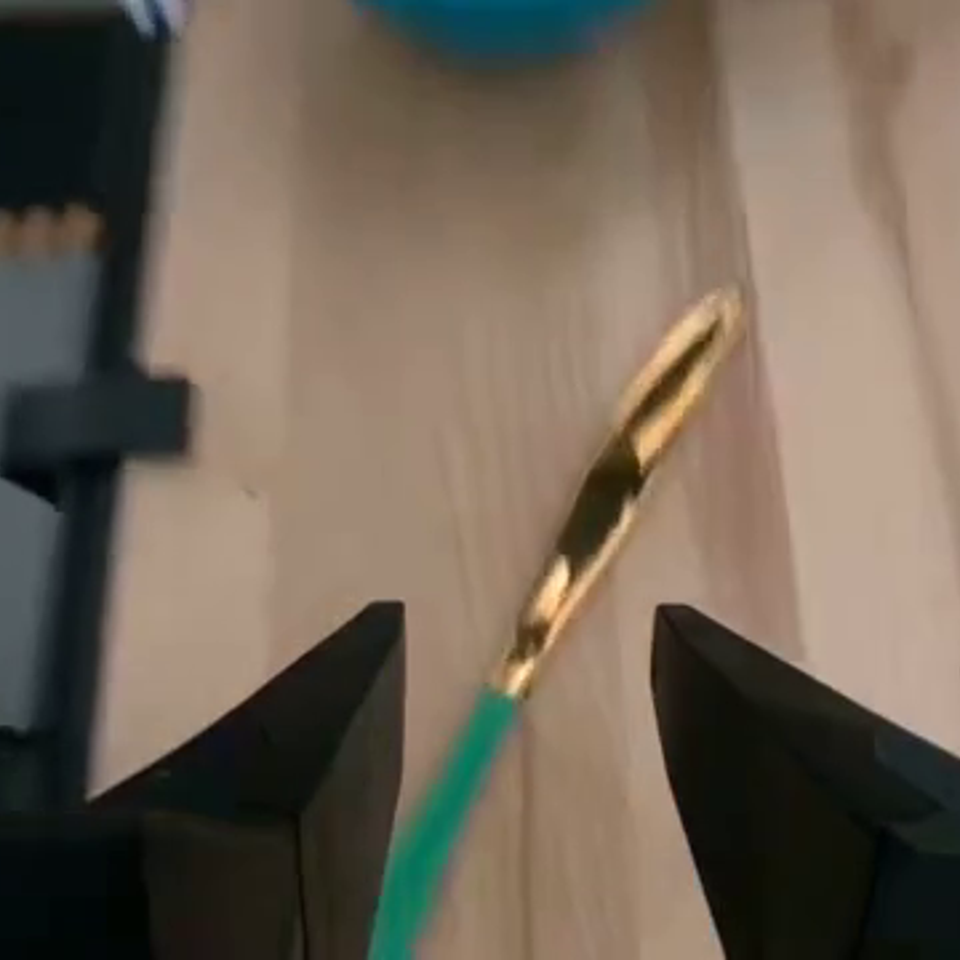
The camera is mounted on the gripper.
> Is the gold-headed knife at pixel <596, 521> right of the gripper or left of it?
right
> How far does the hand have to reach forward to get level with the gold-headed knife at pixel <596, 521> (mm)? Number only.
118
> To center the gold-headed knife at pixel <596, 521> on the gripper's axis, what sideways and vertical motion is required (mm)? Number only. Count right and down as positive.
(28, 35)
